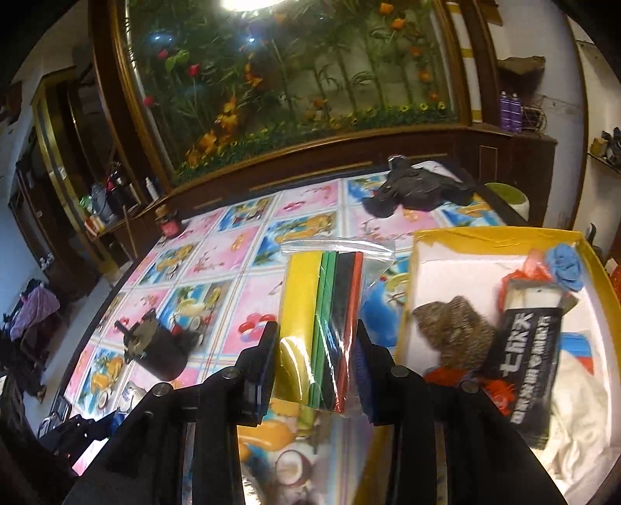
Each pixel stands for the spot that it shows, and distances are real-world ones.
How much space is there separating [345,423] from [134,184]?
177.7 centimetres

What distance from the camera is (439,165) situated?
0.46 m

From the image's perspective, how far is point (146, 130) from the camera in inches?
39.75

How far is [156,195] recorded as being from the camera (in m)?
1.27

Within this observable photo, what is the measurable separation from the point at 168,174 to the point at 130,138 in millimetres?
433

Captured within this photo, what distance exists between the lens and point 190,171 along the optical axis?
1232 millimetres

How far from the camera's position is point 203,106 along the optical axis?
39.38 inches

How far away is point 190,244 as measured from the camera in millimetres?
480

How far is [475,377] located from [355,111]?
125.9 cm

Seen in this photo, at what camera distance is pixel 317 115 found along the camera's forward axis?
105.6 cm

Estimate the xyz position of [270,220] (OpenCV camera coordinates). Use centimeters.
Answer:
(-8.6, -9.2, 45.4)

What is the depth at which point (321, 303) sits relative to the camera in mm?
112

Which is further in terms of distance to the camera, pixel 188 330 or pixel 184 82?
pixel 184 82

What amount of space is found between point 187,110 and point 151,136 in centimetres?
29.6

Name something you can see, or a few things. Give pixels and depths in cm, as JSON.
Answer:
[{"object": "yellow box", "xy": [423, 233], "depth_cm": 24.1}]

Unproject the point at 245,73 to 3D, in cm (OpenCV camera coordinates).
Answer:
(-35.4, -98.5, 88.1)

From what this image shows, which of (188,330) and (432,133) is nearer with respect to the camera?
(188,330)
